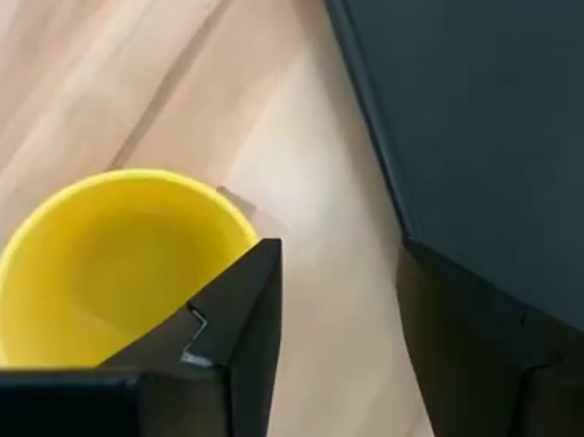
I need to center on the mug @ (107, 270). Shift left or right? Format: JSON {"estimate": "left"}
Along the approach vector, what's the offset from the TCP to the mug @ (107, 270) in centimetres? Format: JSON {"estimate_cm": 12}
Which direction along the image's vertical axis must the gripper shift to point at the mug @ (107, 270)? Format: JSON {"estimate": "down"}
